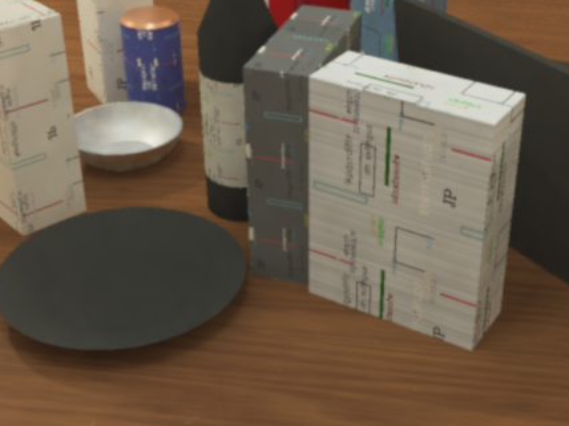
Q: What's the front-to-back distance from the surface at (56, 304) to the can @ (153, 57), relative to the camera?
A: 25.7 centimeters
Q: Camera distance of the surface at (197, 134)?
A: 116.4 centimeters
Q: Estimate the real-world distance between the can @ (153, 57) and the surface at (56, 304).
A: 36.4 centimeters
